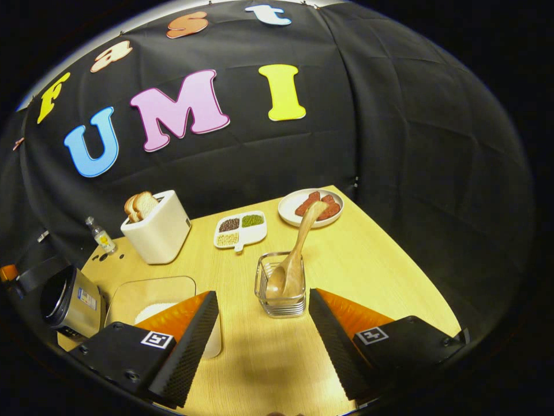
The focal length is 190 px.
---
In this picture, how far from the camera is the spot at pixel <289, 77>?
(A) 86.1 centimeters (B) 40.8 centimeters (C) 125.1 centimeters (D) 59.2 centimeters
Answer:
(D) 59.2 centimeters
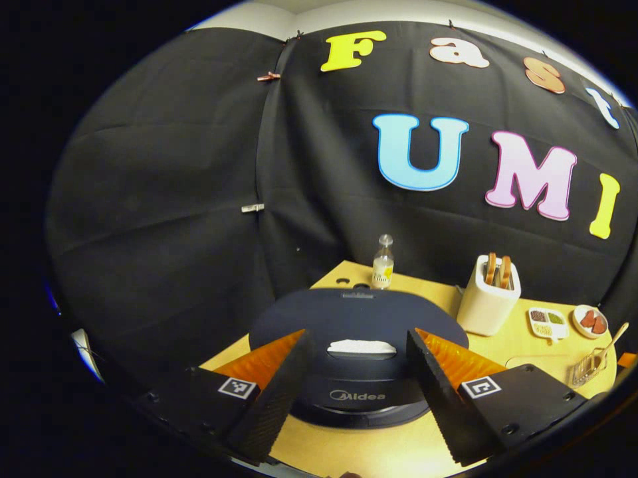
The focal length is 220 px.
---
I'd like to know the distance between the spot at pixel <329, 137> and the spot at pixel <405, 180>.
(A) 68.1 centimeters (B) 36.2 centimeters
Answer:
(B) 36.2 centimeters
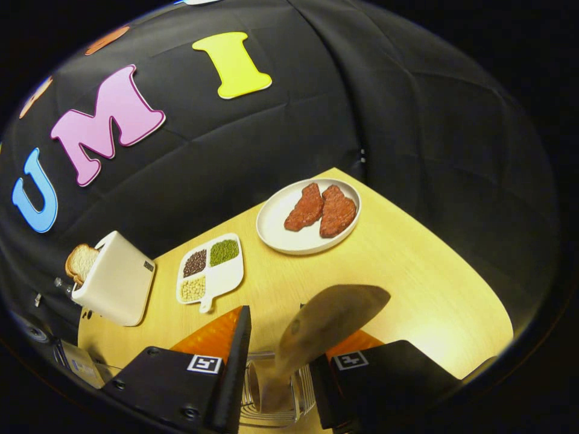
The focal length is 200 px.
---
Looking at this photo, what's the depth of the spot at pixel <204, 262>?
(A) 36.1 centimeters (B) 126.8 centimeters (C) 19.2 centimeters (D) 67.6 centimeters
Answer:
(A) 36.1 centimeters
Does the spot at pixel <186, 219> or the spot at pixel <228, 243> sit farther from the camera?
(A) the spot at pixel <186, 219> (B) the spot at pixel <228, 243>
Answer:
(A) the spot at pixel <186, 219>
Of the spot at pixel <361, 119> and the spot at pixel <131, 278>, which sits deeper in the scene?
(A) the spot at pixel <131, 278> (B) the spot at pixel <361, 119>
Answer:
(B) the spot at pixel <361, 119>
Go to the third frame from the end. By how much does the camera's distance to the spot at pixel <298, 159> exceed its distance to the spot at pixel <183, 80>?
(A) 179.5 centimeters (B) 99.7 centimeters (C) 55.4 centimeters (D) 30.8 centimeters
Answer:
(D) 30.8 centimeters
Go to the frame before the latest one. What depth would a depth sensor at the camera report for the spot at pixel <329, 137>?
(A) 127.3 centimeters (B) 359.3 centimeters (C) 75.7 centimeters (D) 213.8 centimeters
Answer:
(C) 75.7 centimeters
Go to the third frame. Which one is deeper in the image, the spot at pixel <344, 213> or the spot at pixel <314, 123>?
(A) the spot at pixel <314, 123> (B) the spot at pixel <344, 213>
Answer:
(A) the spot at pixel <314, 123>
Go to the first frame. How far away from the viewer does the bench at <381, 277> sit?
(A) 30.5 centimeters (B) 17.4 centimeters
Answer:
(A) 30.5 centimeters
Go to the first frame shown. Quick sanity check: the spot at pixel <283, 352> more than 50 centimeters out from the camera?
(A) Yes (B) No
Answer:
(B) No
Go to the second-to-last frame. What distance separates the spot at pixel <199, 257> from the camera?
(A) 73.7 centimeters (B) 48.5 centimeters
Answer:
(A) 73.7 centimeters
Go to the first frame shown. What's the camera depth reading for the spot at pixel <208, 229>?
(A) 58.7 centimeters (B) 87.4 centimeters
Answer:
(A) 58.7 centimeters
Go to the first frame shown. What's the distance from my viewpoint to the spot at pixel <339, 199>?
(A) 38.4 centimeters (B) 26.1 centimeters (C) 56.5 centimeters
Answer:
(C) 56.5 centimeters
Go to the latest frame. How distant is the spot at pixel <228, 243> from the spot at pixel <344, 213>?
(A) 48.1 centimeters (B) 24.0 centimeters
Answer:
(B) 24.0 centimeters
